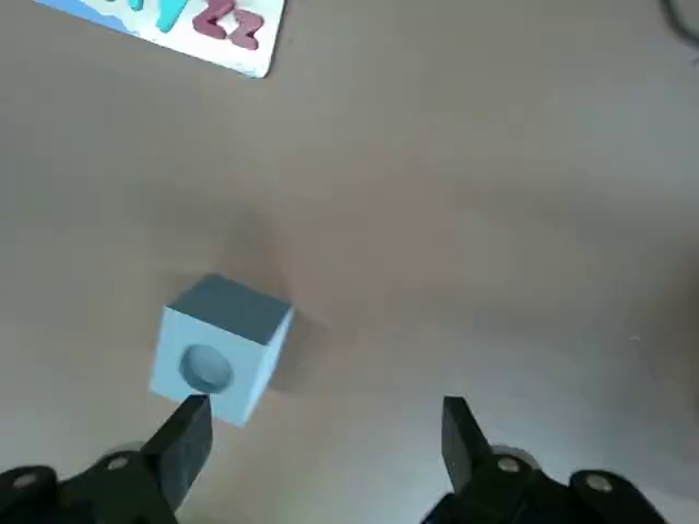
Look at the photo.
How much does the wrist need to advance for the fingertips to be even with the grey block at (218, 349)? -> Approximately 19.1 centimeters
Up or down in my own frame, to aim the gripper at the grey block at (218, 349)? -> Down
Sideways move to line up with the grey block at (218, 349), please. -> Left: 10.5 centimeters
